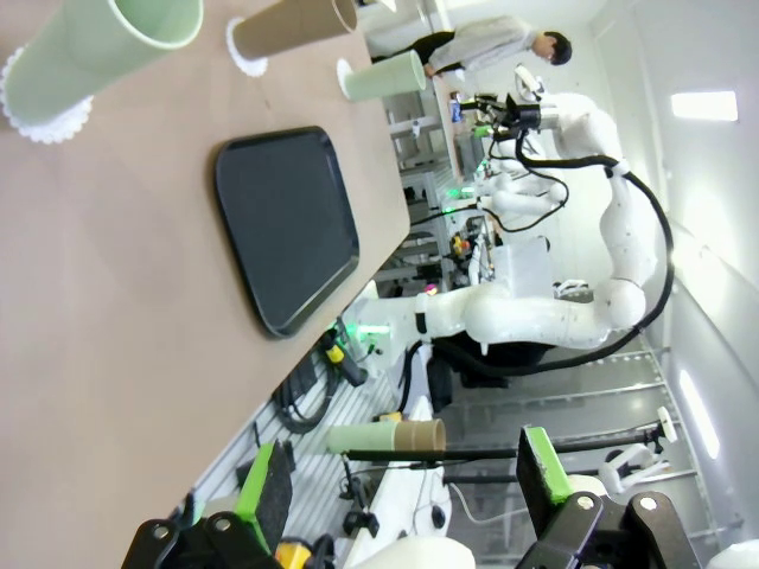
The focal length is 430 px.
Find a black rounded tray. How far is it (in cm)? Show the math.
Position in the image: (291, 227)
Endpoints: (264, 134), (313, 313)
Apparent span = √((313 − 264)² + (313 − 134)²) = 186 px
Actual span ≈ 26.5 cm
Depth = focal length × actual span ÷ apparent span = 430 × 26.5 ÷ 186 = 61.3 cm
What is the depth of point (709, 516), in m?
2.229
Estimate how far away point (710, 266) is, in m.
2.712
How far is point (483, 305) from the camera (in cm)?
96.2
